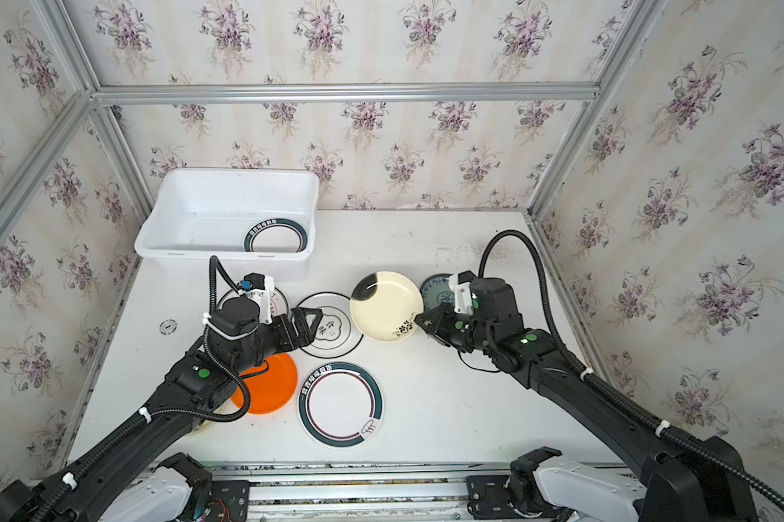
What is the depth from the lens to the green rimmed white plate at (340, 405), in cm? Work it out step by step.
True span ≈ 17.6 cm
Edge pixels: (310, 435), (371, 375)
Span in pixels = √((371 − 310)² + (435 − 375)²) = 86 px
Focal length ≈ 410 px
Depth = focal length × true span / span in pixels = 410 × 17.6 / 86 = 83.9 cm
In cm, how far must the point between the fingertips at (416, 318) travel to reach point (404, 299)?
4.6
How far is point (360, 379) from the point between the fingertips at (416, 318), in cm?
18.8
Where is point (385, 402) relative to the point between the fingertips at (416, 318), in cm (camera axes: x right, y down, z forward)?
-6.3, 17.9, 1.5
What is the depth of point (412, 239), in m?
1.18
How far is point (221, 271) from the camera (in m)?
0.68
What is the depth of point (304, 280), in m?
1.07
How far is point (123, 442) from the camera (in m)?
0.47
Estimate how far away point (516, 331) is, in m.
0.65
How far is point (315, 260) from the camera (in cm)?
110.5
